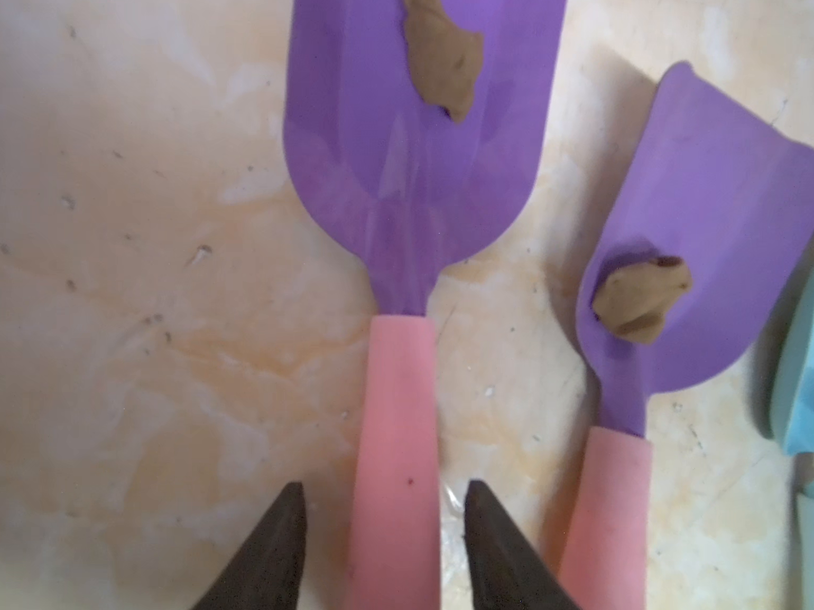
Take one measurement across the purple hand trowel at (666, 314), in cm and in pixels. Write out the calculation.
True size ≈ 13.7 cm
Edge pixels: (566, 542), (755, 116)
Apparent size = √((755 - 566)² + (542 - 116)²) = 466 px
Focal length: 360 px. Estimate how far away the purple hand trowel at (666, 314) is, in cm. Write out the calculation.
Distance = focal length × true size / apparent size = 360 × 13.7 / 466 = 10.6 cm
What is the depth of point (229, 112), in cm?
9.4
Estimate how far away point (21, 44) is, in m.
0.084
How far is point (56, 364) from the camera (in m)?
0.086
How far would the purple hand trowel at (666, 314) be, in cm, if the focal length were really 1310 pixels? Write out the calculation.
Distance = focal length × true size / apparent size = 1310 × 13.7 / 466 = 38.5 cm
